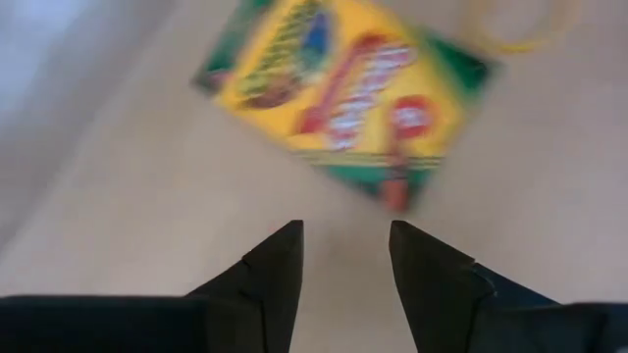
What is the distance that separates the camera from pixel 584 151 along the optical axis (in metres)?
0.12

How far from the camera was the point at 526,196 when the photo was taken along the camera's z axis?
4.97 inches

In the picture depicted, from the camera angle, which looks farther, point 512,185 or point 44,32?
point 44,32

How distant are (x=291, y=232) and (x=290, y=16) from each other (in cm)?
10.6

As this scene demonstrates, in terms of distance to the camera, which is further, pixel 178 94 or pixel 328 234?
pixel 178 94

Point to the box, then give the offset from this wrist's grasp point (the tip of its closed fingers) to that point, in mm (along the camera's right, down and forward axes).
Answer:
(343,89), offset (1, -57, 26)

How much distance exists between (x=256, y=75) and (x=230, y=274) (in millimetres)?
104

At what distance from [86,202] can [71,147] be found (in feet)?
0.11

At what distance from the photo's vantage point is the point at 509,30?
13.6 cm

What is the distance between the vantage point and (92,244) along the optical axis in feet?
0.53

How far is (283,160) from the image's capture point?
0.484ft

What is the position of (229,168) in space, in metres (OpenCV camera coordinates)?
(-0.042, -0.005, 0.152)

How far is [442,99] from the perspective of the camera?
12.8cm

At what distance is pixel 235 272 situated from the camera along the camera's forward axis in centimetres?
6.8

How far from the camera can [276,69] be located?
0.14 m

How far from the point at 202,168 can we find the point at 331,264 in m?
0.08

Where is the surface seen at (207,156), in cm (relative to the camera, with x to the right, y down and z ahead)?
(-5.4, -1.1, 15.6)

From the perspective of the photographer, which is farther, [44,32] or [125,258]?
[44,32]
